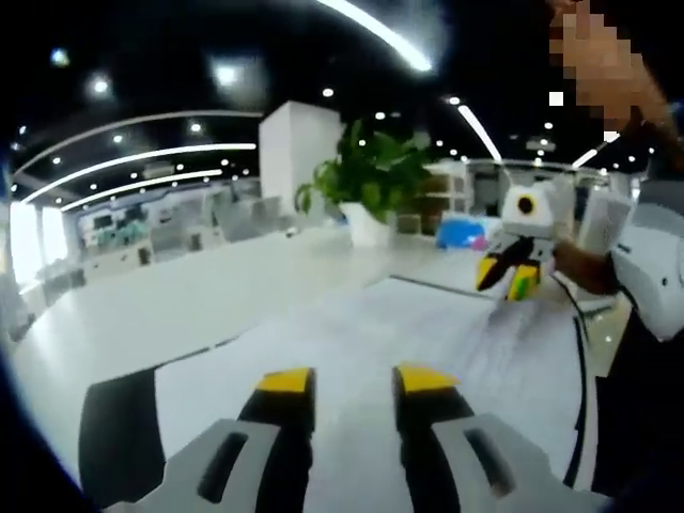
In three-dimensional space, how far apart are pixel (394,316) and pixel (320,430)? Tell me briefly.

The vector from pixel (394,316) to pixel (320,430) has a length of 16.7 cm.

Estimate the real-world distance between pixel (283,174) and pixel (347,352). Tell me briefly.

The estimated distance from pixel (347,352) to pixel (283,174) is 345.8 cm.

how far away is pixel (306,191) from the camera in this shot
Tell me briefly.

The range from the camera to pixel (306,191) is 62.2 cm.

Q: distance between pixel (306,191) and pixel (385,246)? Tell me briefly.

Going straight from pixel (306,191) to pixel (385,246) covers 27.4 cm.

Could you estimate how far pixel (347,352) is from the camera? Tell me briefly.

Pixel (347,352) has a depth from the camera of 20.1 cm.

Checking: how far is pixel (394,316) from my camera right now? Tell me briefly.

The z-distance from the camera to pixel (394,316) is 26.2 cm.

